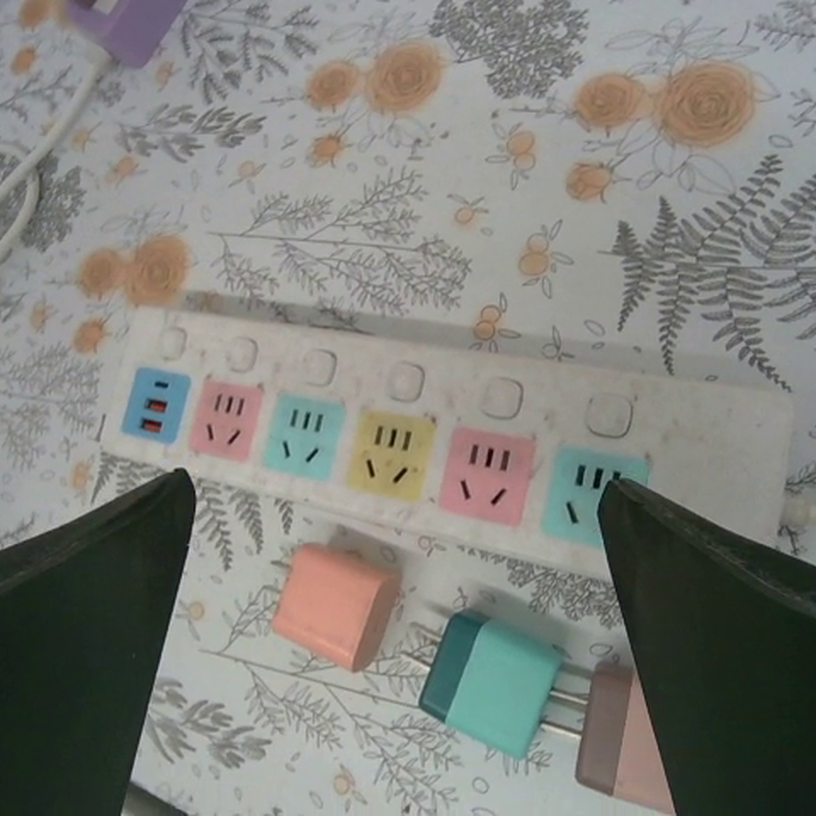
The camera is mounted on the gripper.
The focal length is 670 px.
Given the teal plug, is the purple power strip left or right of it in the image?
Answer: left
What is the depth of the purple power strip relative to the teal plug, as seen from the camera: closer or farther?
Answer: farther
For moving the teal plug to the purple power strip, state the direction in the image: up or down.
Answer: up
